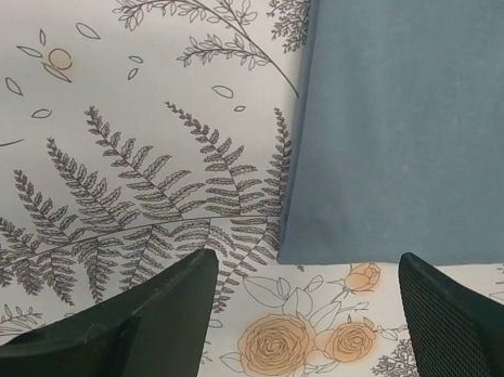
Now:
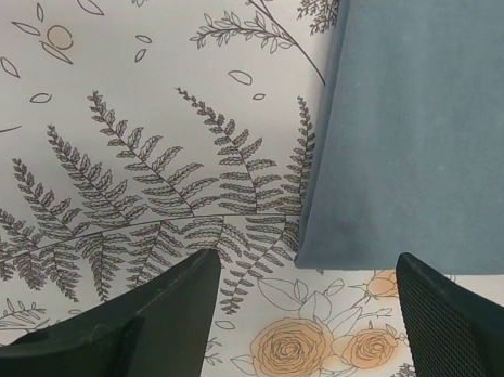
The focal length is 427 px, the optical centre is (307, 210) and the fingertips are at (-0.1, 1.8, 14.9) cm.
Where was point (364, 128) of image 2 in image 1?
[335, 134]
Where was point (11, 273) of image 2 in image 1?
[10, 279]
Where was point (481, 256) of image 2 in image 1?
[446, 247]
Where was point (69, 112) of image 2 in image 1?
[68, 125]
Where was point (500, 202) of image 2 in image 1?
[458, 197]
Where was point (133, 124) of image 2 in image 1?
[127, 135]
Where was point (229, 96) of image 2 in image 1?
[213, 109]
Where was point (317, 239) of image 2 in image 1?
[297, 238]
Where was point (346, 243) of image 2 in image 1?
[324, 241]
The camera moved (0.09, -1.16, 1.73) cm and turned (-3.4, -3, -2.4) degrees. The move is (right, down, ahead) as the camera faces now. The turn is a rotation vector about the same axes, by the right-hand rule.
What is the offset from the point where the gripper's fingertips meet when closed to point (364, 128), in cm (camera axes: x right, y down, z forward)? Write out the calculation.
In image 1: (335, 134)
Lens distortion: small
Without the rotation = (335, 134) rotated by (3.4, 3, 2.4) degrees = (362, 109)
Disparity in y = 109 - 128 = -19 px
Pixels from centre = 109 - 210 = -101 px
Depth = (focal length · move down - pixels from centre · move ahead) / disparity = (427 · (-1.16) - (-101) · 1.73) / (-19) = (-495.32 - (-174.73)) / (-19) = -320.59 / (-19) = 16.9 cm
Right of the camera = (x - centre x) · depth / focal length = (364 - 307) · 16.9 / 427 = 2.3 cm
Down from the camera = (y - centre y) · depth / focal length = (128 - 210) · 16.9 / 427 = -3.2 cm
From the fingertips = (right, down, depth) - fingertips = (2.3, -3.2, 16.9) - (-0.1, 1.8, 14.9) = (2.4, -5.0, 2.0) cm
Is that point where the fingertips would close? no
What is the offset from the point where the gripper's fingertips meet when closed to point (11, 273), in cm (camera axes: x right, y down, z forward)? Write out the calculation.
In image 1: (10, 279)
Lens distortion: small
Without the rotation = (10, 279) rotated by (3.4, 3, 2.4) degrees = (42, 240)
Disparity in y = 240 - 273 = -33 px
Pixels from centre = 240 - 210 = 30 px
Depth = (focal length · move down - pixels from centre · move ahead) / disparity = (427 · (-1.16) - 30 · 1.73) / (-33) = (-495.32 - 51.9) / (-33) = -547.22 / (-33) = 16.6 cm
Right of the camera ≈ -11.7 cm
Down from the camera ≈ 2.5 cm
From the fingertips = (right, down, depth) - fingertips = (-11.7, 2.5, 16.6) - (-0.1, 1.8, 14.9) = (-11.6, 0.7, 1.7) cm
Is that point where the fingertips would close? no
